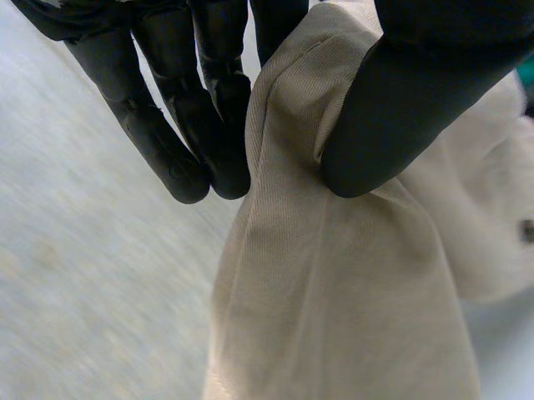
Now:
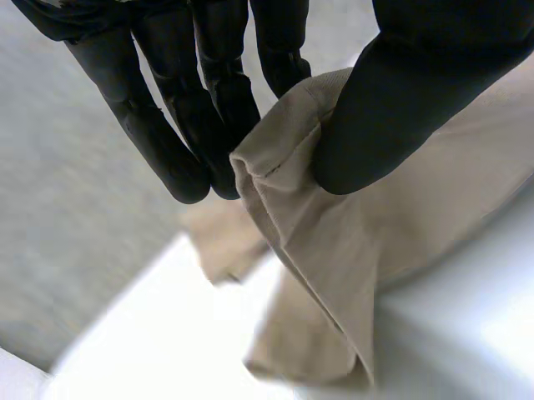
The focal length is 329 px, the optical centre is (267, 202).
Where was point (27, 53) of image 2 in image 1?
[100, 236]
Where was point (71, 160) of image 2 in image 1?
[124, 335]
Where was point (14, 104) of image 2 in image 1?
[81, 283]
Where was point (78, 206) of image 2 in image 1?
[124, 386]
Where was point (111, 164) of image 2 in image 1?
[162, 338]
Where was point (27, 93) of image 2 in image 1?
[94, 272]
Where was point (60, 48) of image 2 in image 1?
[129, 229]
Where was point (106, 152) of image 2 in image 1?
[159, 325]
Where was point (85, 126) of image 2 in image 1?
[142, 299]
